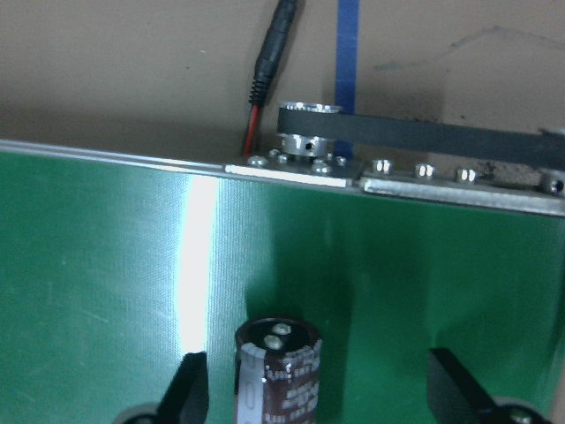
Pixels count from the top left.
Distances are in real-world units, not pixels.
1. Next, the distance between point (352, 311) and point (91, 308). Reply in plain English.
As the crow flies, point (352, 311) to point (91, 308) is 4.6 inches.
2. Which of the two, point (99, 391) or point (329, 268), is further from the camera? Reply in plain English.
Between point (99, 391) and point (329, 268), the one lying at greater depth is point (99, 391).
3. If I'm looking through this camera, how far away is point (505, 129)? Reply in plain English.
The estimated depth of point (505, 129) from the camera is 7.4 inches.
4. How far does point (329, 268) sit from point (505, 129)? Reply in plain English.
The distance from point (505, 129) to point (329, 268) is 4.3 inches.
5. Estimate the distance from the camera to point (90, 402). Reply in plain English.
The camera sees point (90, 402) at a depth of 7.6 inches.
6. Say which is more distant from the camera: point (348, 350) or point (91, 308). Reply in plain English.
As for point (348, 350) and point (91, 308), the farther away is point (91, 308).
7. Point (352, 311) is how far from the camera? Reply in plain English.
Point (352, 311) is at a depth of 6.1 inches.
